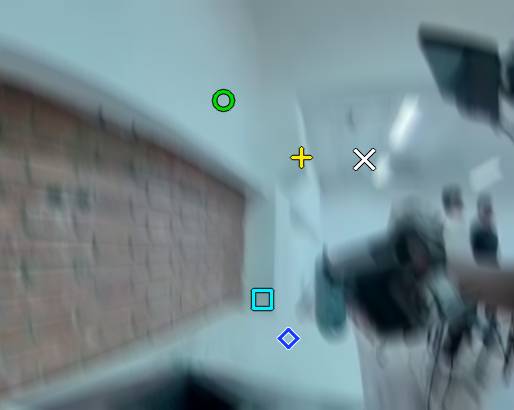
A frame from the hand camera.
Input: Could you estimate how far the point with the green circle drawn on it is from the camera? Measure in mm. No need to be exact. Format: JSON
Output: {"answer_mm": 893}
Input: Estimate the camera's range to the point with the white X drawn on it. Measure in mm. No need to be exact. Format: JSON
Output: {"answer_mm": 4881}
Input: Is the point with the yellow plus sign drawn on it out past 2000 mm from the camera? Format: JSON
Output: {"answer": false}
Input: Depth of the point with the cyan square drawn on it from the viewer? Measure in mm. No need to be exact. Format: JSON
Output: {"answer_mm": 1252}
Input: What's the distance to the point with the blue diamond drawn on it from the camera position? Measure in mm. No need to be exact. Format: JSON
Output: {"answer_mm": 691}
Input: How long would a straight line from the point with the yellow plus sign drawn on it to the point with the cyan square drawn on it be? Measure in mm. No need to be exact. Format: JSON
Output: {"answer_mm": 841}
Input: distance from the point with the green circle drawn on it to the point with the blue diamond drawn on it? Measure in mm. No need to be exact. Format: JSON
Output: {"answer_mm": 924}
